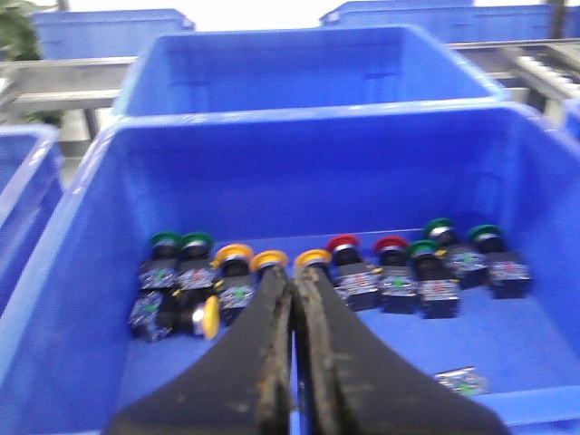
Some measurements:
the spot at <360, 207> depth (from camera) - 50.4 centimetres
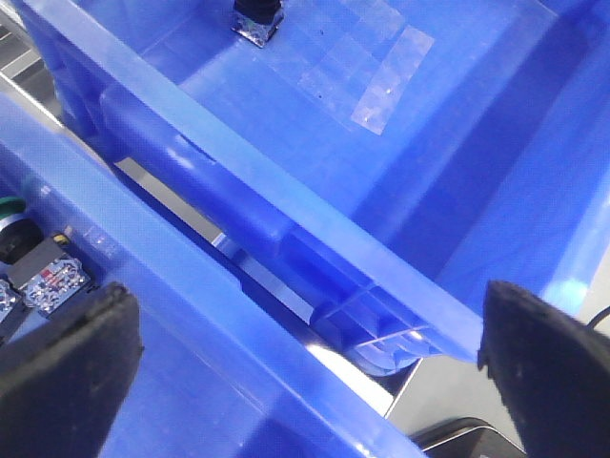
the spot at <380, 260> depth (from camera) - 18.3 centimetres
